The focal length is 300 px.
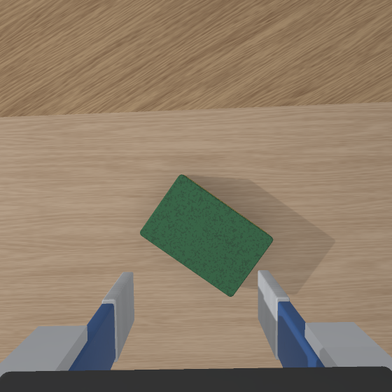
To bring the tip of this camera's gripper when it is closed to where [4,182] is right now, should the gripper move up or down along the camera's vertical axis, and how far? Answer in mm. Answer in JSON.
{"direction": "up", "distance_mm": 67}

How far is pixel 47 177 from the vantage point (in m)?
0.319

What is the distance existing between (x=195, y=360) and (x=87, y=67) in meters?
0.338

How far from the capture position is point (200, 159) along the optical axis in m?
0.315

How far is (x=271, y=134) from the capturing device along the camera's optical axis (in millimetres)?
313

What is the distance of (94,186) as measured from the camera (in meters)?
0.319

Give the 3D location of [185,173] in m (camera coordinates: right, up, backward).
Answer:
(-0.012, 0.023, -0.316)

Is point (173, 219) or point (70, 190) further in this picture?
point (70, 190)

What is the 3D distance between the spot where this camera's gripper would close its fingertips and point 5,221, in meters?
0.267

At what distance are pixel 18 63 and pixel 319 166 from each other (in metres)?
0.335

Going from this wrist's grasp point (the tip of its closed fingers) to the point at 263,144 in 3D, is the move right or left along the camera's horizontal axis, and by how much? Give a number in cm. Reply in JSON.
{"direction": "right", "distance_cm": 7.1}

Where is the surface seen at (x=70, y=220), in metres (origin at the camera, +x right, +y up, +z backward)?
(-0.136, -0.026, -0.321)

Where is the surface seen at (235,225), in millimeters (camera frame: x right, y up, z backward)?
(38, -28, -286)

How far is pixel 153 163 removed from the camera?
316 mm

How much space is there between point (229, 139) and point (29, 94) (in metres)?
0.217

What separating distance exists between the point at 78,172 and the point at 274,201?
21.2cm

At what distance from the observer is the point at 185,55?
1.015 feet

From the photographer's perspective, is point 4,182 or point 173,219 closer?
point 173,219

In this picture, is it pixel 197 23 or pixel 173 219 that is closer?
pixel 173 219

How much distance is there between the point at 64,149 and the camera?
317 mm

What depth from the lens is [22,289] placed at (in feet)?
1.072

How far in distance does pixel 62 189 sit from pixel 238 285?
0.210 metres

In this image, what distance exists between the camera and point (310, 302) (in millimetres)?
323

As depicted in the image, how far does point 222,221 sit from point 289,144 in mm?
110

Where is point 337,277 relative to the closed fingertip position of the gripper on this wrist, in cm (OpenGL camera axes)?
(15.2, -3.6, -16.6)
